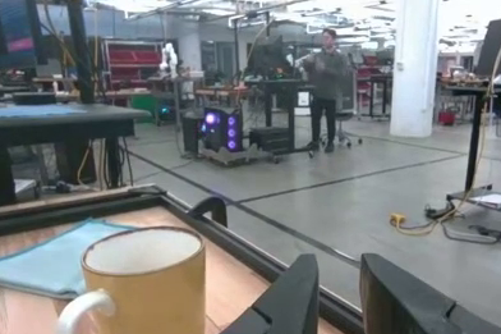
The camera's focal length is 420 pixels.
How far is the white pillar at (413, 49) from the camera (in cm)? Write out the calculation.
Real size ≈ 50.3 cm
Opposite edges: (395, 49), (437, 51)
Size in pixels = sqrt((437 - 395)^2 + (51 - 49)^2) = 42 px
Depth = focal length * real size / size in pixels = 420 * 50.3 / 42 = 503.0 cm
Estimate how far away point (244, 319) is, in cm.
7.0
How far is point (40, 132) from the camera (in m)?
0.979
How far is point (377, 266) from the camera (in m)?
0.094
